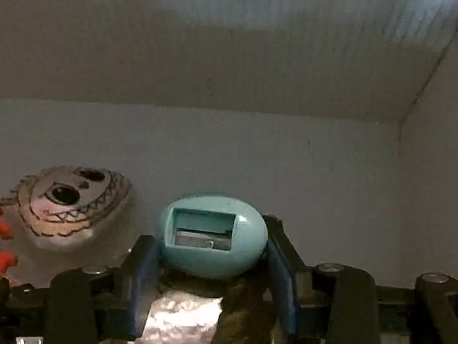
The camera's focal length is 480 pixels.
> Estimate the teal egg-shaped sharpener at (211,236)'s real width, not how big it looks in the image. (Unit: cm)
3.0 cm
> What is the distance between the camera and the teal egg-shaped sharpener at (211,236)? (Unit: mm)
132 mm
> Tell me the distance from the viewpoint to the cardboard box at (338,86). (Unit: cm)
19.8 cm
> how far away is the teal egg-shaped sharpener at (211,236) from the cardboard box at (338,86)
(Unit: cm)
9.8 cm
